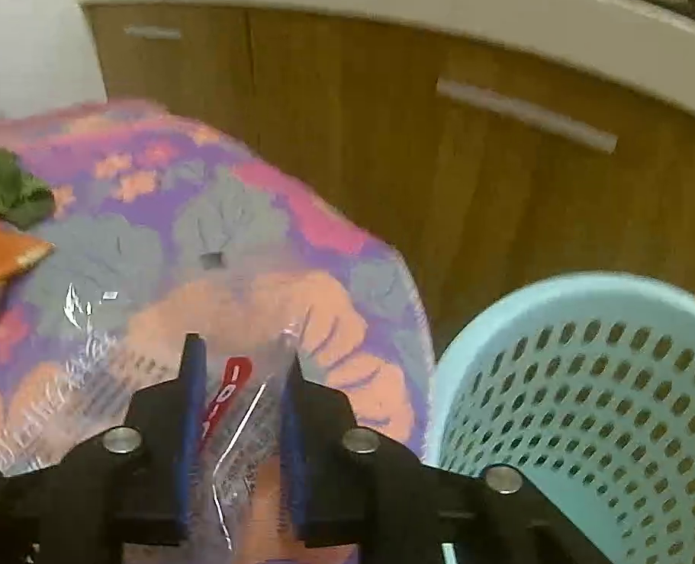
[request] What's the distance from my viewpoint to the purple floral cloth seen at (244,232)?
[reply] Around 0.200 meters
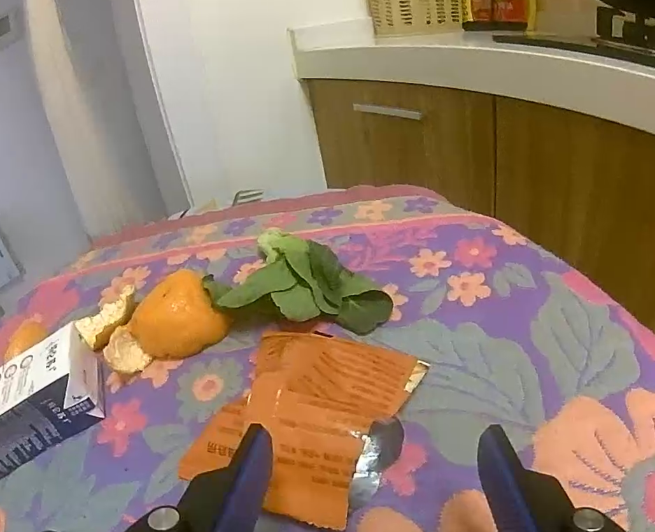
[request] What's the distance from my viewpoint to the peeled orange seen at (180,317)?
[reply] Around 0.230 meters
